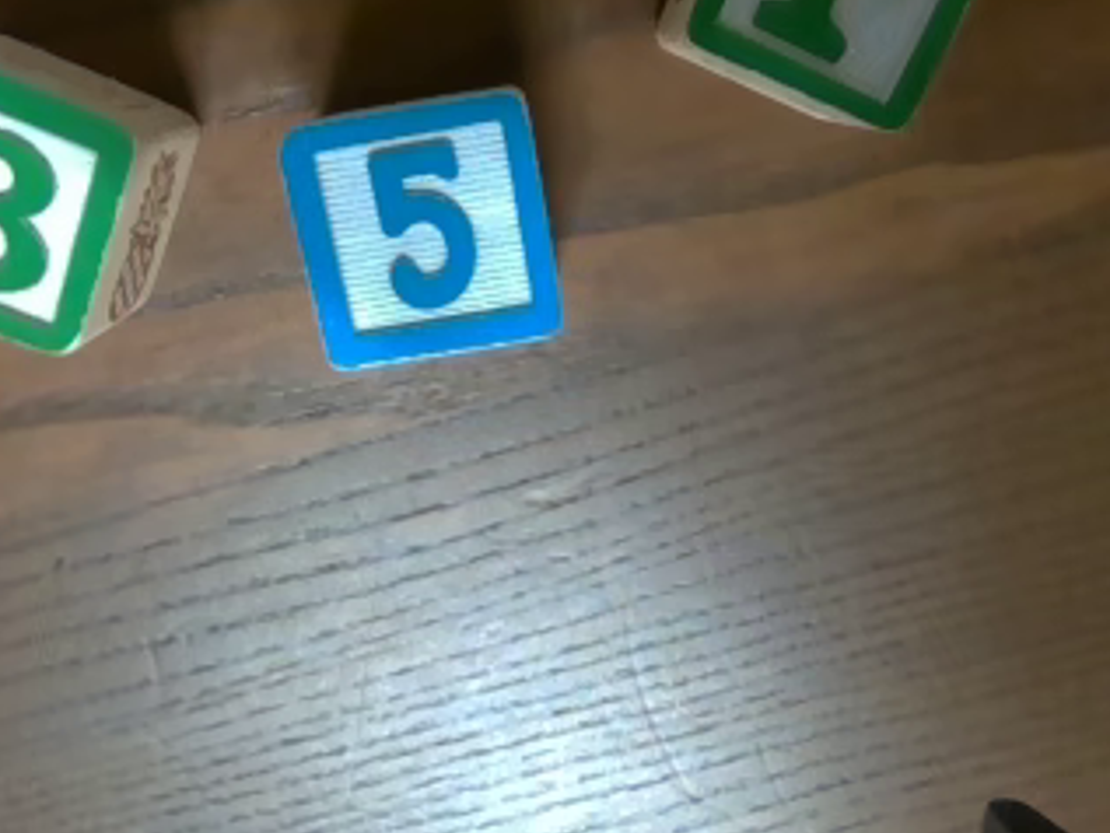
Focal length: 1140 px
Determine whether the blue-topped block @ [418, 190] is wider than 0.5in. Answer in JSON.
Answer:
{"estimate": true}
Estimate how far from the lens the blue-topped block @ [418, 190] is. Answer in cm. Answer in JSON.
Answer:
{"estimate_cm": 13.5}
